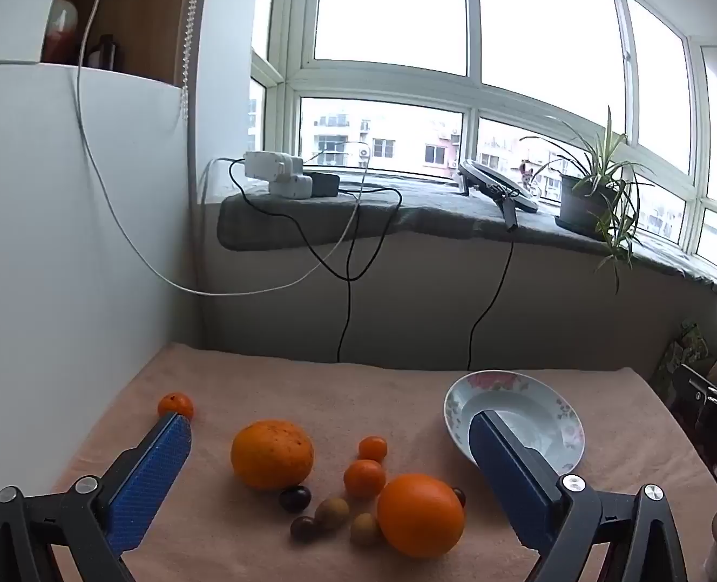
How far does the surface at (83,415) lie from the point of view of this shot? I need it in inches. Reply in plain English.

About 9.5 inches.

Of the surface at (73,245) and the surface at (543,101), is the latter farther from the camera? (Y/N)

Y

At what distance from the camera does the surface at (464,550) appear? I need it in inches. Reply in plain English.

Around 8.0 inches.

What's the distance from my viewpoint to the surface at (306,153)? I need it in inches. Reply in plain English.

47.9 inches, roughly.

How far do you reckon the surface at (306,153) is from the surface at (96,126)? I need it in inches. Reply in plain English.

I get 41.2 inches.

